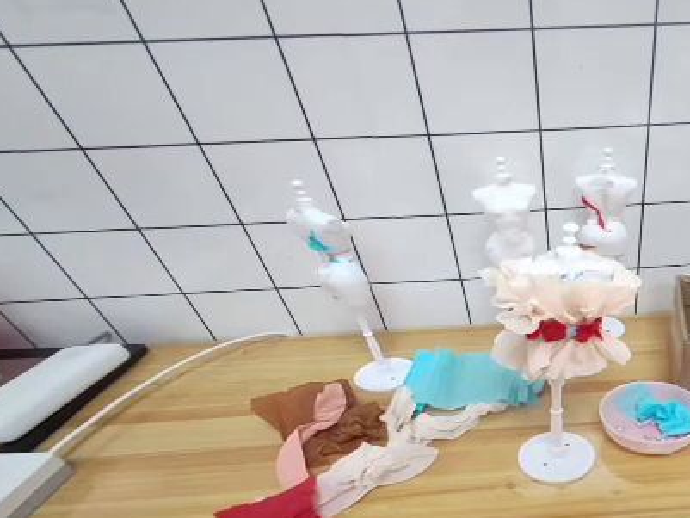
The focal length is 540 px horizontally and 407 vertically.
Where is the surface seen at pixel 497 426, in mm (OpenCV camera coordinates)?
(123, 194, 449)

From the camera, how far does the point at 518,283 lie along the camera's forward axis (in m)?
0.285

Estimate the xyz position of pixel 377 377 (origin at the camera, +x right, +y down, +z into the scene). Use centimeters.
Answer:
(2.8, 15.9, 56.6)

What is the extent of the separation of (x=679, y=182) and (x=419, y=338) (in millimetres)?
402

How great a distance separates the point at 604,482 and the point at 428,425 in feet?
0.545

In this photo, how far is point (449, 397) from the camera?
495mm

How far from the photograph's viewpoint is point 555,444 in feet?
1.307

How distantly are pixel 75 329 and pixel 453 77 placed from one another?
1.867ft

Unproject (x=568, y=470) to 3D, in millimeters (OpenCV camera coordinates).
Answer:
(163, 220, 376)

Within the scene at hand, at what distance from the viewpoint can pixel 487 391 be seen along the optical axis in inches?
19.21

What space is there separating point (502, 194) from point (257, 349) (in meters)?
0.385

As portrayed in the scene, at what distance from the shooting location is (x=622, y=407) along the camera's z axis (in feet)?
1.339

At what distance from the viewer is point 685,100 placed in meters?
0.434

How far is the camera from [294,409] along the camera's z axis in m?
0.523

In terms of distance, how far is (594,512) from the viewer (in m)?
0.331

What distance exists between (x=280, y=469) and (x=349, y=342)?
0.795 feet

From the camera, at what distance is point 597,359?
0.996 ft

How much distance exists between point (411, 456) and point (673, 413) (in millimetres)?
227
